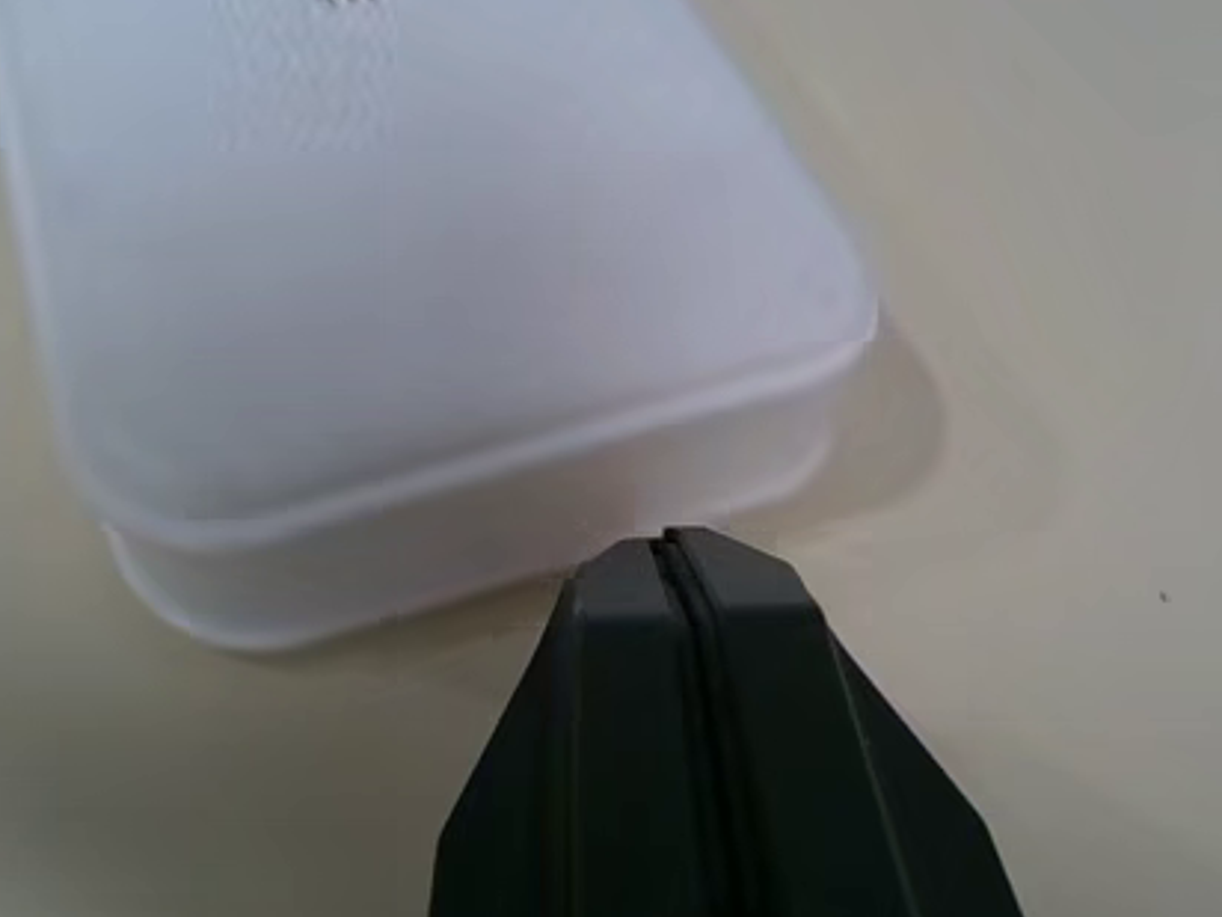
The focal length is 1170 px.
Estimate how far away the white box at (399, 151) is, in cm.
11.1
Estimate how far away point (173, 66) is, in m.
0.11
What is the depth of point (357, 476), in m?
0.09
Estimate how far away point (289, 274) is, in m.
0.10
